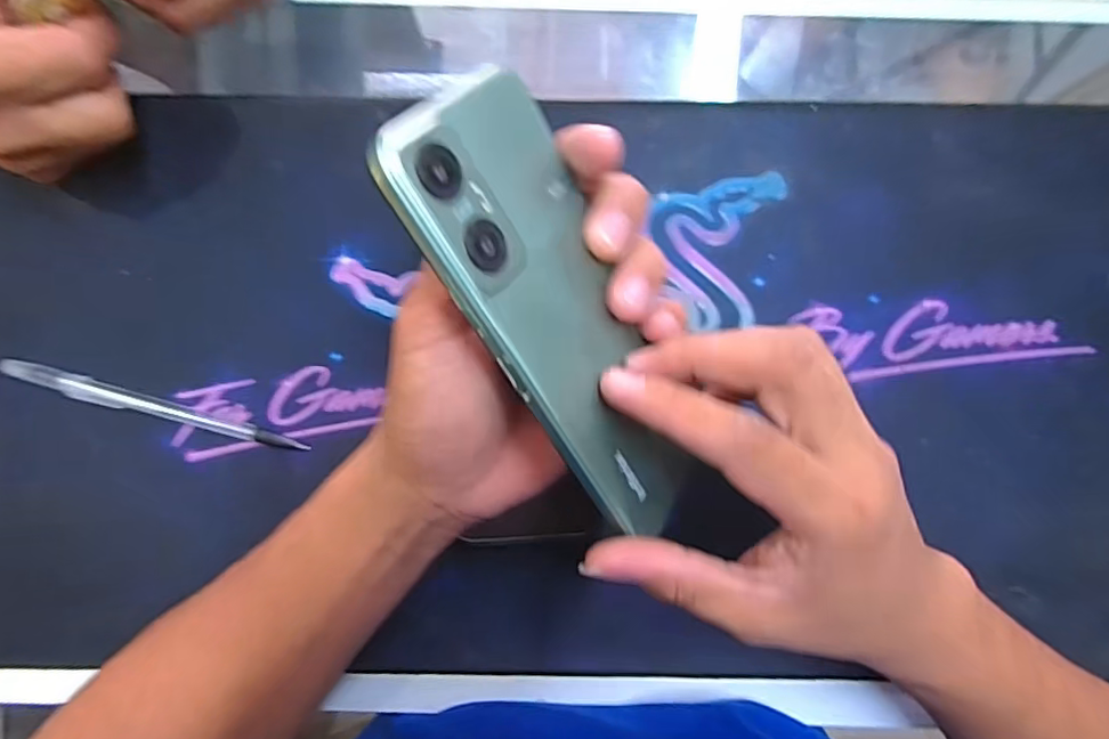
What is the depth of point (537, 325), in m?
0.218
